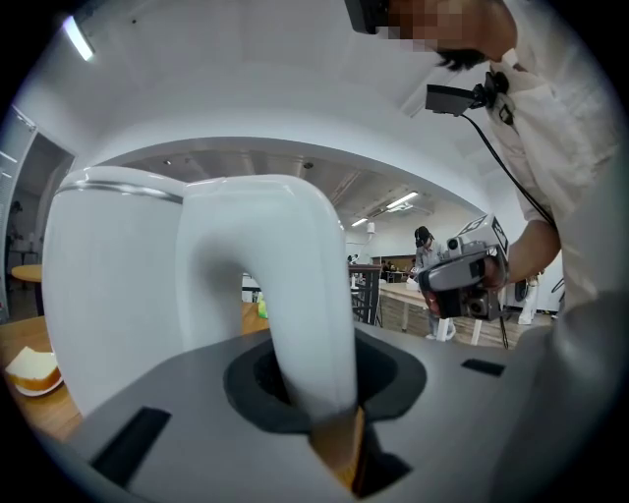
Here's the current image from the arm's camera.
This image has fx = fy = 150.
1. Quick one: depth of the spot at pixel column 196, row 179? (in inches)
149.1 inches.
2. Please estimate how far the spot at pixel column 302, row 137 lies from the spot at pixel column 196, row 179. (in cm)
469.2 centimetres.
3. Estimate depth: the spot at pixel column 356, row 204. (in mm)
5570 millimetres.
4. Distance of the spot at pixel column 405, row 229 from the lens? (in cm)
516.5 centimetres.
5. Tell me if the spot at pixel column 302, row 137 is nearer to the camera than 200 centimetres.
Yes.
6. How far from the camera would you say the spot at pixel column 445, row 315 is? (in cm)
16.8 centimetres.
